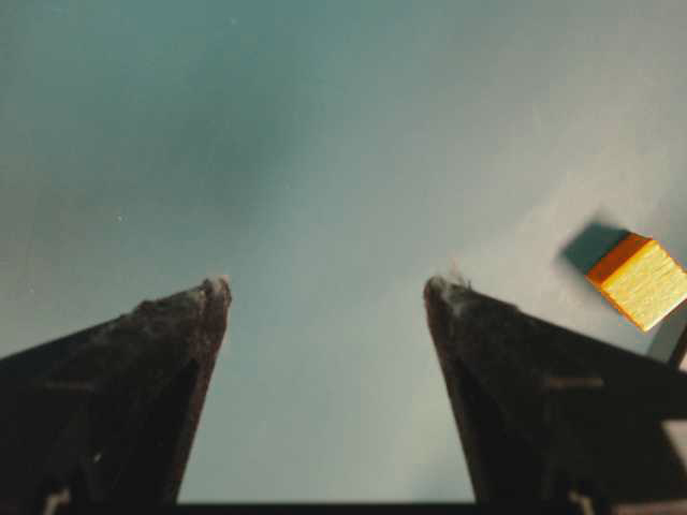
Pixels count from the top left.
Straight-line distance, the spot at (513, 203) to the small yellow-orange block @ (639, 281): 6 centimetres.
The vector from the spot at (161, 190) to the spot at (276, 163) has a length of 5 centimetres.
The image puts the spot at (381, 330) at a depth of 29 centimetres.
